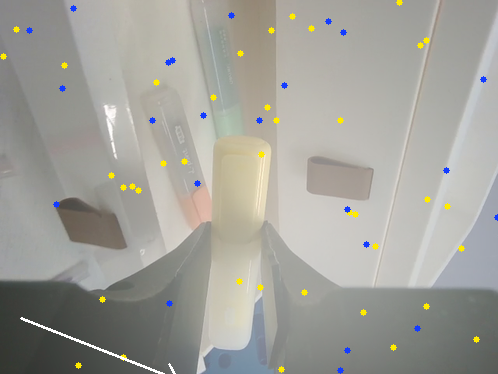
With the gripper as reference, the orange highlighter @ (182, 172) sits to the left.
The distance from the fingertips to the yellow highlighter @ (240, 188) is 3 centimetres.
